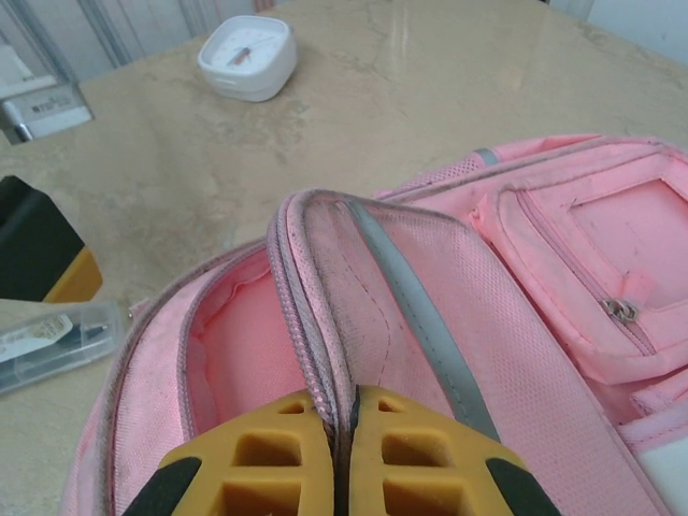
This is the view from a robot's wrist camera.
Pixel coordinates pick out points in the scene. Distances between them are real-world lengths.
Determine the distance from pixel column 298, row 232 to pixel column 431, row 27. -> 52.0 centimeters
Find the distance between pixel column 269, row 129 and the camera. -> 43.4 centimeters
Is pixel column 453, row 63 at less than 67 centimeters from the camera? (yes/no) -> Yes
